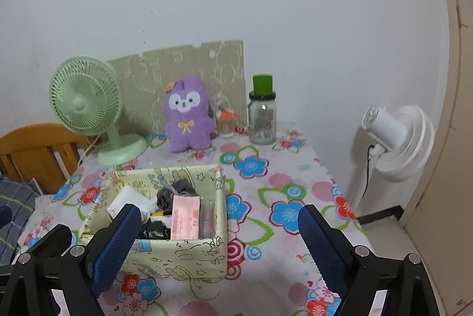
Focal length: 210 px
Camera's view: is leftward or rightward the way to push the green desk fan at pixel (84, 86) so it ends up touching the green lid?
rightward

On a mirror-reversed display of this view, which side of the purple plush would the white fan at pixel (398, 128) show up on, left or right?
left

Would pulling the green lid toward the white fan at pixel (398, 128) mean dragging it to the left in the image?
no

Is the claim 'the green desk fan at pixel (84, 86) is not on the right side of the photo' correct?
yes

